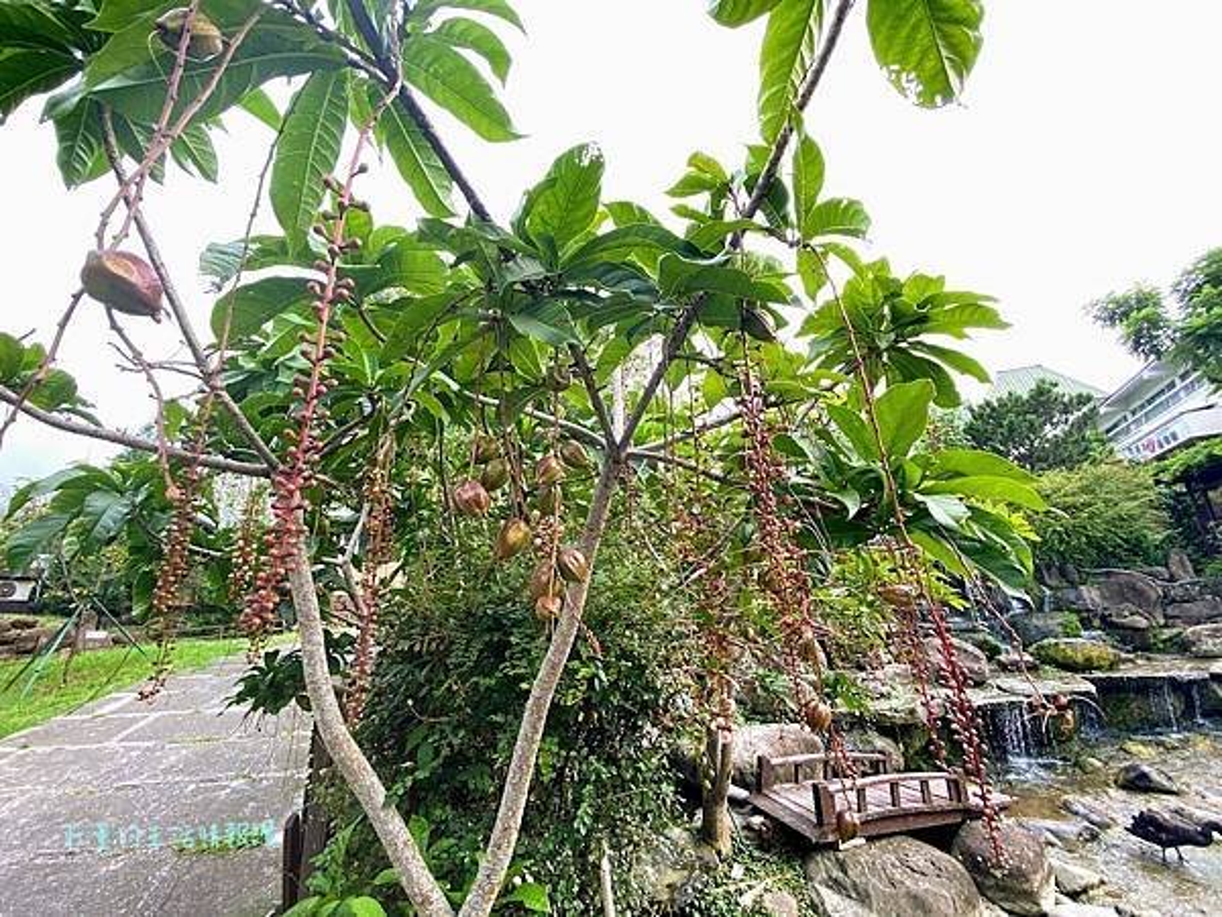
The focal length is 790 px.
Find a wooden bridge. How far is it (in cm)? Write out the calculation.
Location: (862, 795)
Edges: (752, 793), (1009, 803)
Apparent size = sqrt((1009 - 752)**2 + (803 - 793)**2) = 257 px
Actual size ~ 103.0 cm
Distance from the camera = focal length * actual size / apparent size = 790 * 103.0 / 257 = 316.6 cm
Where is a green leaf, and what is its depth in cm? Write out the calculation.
Location: (308, 153)
Edges: (290, 249), (328, 72)
Apparent size = sqrt((328 - 290)**2 + (249 - 72)**2) = 181 px
Actual size ~ 20.2 cm
Distance from the camera = focal length * actual size / apparent size = 790 * 20.2 / 181 = 88.2 cm
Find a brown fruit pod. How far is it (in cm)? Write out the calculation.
Location: (123, 284)
Edges: (86, 259), (159, 306)
Apparent size = sqrt((159 - 86)**2 + (306 - 259)**2) = 87 px
Actual size ~ 6.2 cm
Distance from the camera = focal length * actual size / apparent size = 790 * 6.2 / 87 = 56.3 cm
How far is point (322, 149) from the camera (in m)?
0.879
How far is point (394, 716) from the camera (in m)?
1.776
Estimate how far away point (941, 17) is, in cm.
77.7
